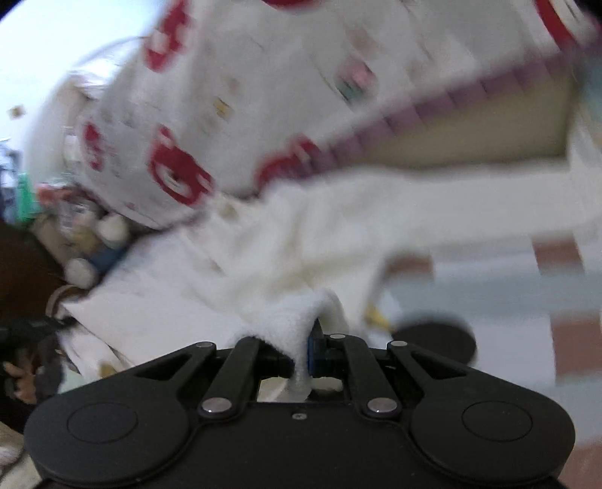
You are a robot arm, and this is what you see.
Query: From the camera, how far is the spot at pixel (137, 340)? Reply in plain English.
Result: Along the camera's viewing axis, the spot at pixel (137, 340) is 45.0 centimeters out.
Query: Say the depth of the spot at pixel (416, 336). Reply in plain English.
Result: From the lens, the spot at pixel (416, 336) is about 25.8 centimeters away.
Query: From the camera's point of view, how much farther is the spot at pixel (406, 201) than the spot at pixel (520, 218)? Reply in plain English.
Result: Along the viewing axis, the spot at pixel (406, 201) lies beyond the spot at pixel (520, 218) by 13.0 centimeters.
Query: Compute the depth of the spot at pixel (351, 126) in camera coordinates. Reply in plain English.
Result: The camera is separated from the spot at pixel (351, 126) by 44.3 centimeters.
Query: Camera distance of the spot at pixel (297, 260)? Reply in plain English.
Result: In camera coordinates, the spot at pixel (297, 260) has a depth of 41.3 centimeters.
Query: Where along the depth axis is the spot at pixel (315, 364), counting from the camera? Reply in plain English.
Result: Along the camera's viewing axis, the spot at pixel (315, 364) is 9.4 centimeters out.
